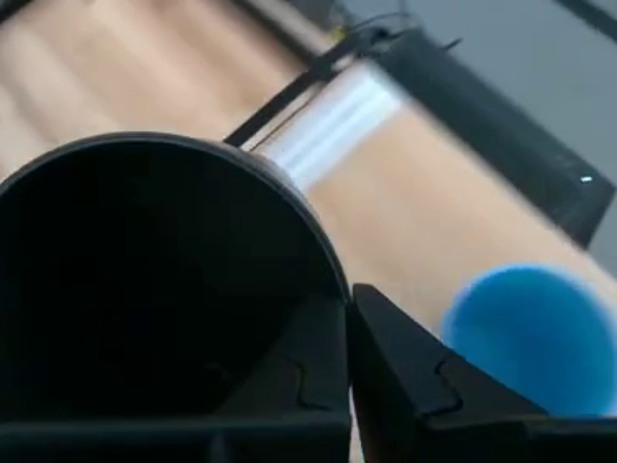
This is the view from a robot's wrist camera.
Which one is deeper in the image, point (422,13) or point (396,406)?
point (422,13)
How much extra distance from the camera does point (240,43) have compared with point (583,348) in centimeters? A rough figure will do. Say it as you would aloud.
thirty-four centimetres
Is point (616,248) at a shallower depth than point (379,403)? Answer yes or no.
no
